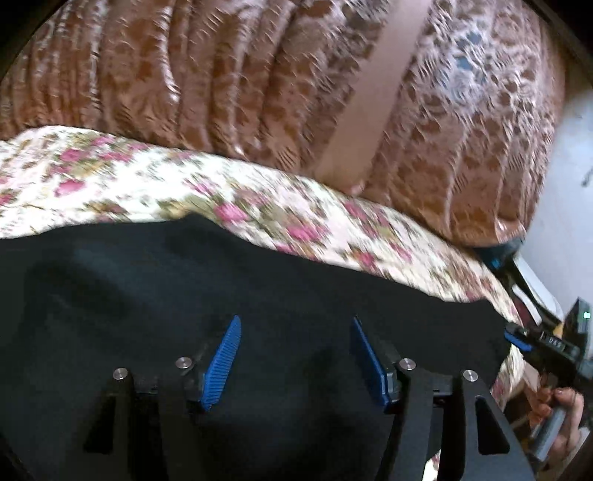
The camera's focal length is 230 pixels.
### How far into the scene is the surface at column 313, row 77, counting from the camera? (Unit: cm) A rough figure will do.
Approximately 34 cm

### Report the depth value at the surface at column 364, row 194. (Unit: cm) A rough figure will do.
Approximately 63 cm

### Next: the surface at column 123, row 201 or the surface at column 151, row 307, which is closer to the camera?
The surface at column 151, row 307

### Depth estimate for the surface at column 263, row 238, please. (Unit: cm) A rough figure will do.
Approximately 26 cm

### Guess how far the surface at column 325, row 173 is from the lens. (Unit: cm) A rough figure will do.
Approximately 52 cm

### Give the depth of the surface at column 379, row 224 relative to the camera. (Unit: cm) A rough figure will do.
Approximately 50 cm

### Based on this photo, what's the distance between the surface at column 151, row 307 and the surface at column 379, row 224? (Unit: cm) A rough figure will do.
Approximately 49 cm

